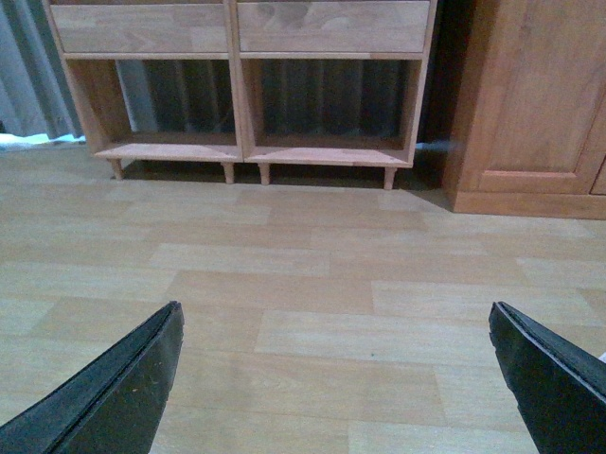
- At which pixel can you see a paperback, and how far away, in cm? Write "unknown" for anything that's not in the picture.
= unknown
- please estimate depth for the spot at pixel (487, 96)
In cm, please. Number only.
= 102.3
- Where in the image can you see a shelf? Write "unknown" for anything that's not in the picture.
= (243, 94)
